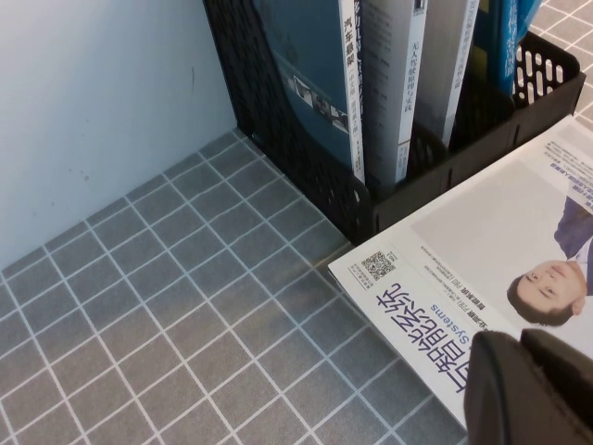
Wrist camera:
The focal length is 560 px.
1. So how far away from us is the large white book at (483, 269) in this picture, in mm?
Roughly 465 mm.
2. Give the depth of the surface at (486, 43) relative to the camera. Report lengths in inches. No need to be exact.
Estimated at 20 in.
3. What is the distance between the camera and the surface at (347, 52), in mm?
Close to 372 mm.
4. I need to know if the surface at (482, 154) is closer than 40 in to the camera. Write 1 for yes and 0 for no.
1
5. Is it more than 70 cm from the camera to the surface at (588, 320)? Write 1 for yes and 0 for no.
0
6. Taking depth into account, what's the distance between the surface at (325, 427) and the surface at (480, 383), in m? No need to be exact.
Approximately 0.37 m.
